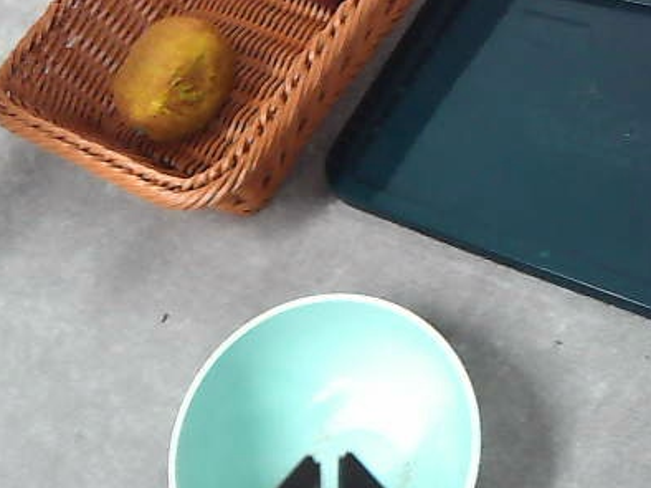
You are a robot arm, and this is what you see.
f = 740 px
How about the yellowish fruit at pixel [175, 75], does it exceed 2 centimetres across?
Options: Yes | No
Yes
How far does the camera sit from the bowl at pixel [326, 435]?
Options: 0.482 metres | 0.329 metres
0.329 metres
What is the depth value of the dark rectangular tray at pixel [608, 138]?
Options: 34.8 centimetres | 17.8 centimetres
34.8 centimetres
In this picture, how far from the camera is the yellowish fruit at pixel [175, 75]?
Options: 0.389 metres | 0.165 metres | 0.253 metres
0.389 metres
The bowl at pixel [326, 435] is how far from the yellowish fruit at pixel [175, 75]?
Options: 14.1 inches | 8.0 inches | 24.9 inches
8.0 inches
